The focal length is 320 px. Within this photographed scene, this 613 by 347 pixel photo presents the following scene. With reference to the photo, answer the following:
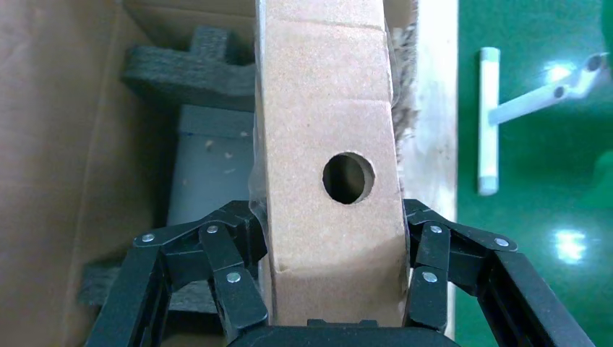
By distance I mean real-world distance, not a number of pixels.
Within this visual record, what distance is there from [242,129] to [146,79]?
135 millimetres

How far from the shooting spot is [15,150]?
25.6 cm

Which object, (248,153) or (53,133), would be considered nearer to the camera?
(53,133)

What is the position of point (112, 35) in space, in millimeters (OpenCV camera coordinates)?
(-225, -163, 358)

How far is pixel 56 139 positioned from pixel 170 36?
0.652 ft

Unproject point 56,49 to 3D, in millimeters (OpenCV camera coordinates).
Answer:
(-233, -118, 289)

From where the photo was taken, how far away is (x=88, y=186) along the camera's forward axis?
33.9cm

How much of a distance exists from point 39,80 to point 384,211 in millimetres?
323

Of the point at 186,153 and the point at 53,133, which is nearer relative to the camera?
the point at 53,133

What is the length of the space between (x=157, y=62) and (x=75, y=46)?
0.079 meters

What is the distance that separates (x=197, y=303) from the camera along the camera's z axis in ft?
1.144

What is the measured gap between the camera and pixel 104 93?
1.159 ft

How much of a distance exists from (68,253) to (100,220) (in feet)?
0.164

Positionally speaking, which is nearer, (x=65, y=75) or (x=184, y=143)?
(x=65, y=75)

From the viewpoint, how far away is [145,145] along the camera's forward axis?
16.92 inches

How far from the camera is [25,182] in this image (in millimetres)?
266

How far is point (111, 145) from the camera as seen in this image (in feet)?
1.218

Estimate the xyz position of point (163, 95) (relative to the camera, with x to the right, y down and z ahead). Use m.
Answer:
(-0.185, -0.105, 0.401)

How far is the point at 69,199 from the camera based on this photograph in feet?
1.028

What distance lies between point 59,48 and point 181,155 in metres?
0.192

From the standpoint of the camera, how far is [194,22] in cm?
39.0
